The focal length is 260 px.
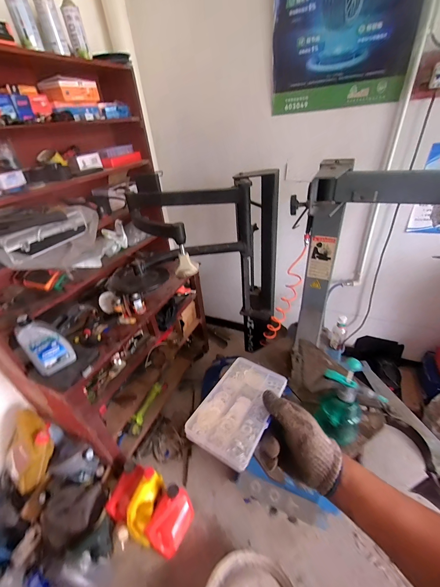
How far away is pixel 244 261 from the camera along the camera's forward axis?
1.312 m

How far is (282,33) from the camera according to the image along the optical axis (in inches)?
44.94

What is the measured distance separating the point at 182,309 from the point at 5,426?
1.068m

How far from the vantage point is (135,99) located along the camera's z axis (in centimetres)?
130.1

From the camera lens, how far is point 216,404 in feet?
1.322

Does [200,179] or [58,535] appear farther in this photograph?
[200,179]

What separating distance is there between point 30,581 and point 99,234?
154.1 cm

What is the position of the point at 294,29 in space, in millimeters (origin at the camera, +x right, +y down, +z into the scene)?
(329, -1161, 1122)

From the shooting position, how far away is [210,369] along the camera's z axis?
1.644m

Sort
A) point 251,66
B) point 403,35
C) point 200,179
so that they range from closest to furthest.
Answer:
point 403,35 → point 251,66 → point 200,179

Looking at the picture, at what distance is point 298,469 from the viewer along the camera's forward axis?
370 millimetres

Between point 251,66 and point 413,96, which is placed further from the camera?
point 251,66

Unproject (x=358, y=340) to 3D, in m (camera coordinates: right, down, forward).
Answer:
(1.061, 0.361, 1.955)

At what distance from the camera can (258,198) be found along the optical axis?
46.59 inches

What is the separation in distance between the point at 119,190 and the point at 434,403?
7.042 ft

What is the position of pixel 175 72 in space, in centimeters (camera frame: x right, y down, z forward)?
(-27.6, -138.0, 159.6)

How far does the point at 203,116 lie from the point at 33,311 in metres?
1.559

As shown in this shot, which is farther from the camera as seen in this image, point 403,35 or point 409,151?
point 409,151

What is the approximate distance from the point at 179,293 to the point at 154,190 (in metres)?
0.725

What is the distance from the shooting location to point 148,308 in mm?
1342

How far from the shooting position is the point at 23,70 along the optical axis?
3.100 ft

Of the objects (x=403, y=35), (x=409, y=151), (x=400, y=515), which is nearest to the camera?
(x=400, y=515)

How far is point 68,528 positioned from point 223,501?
71.8 cm
